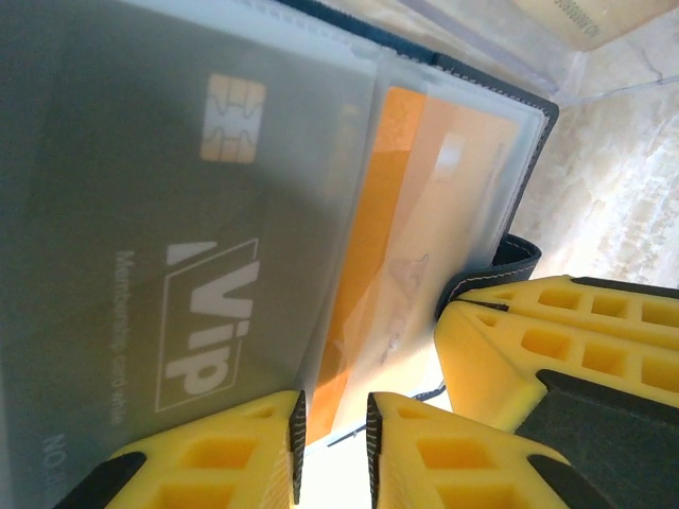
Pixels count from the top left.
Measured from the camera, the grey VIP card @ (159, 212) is 5.3 cm away.
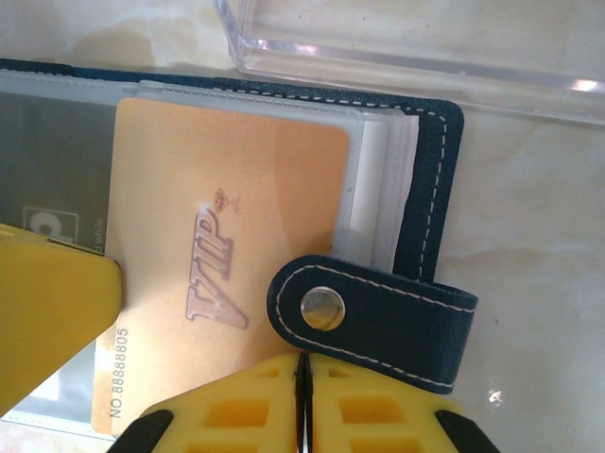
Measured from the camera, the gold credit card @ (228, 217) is 8.6 cm away.
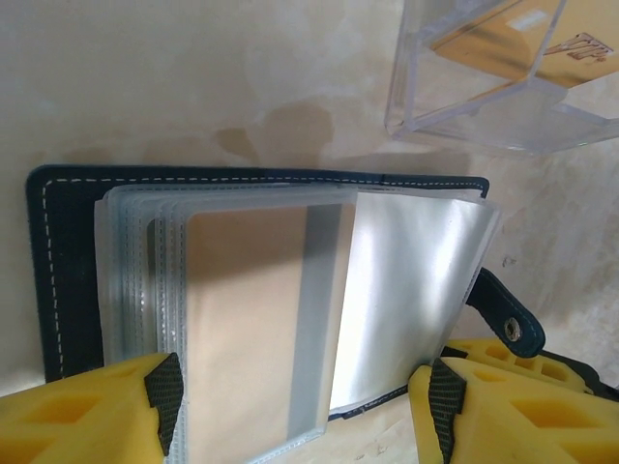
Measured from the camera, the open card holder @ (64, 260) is 8.9 cm away.
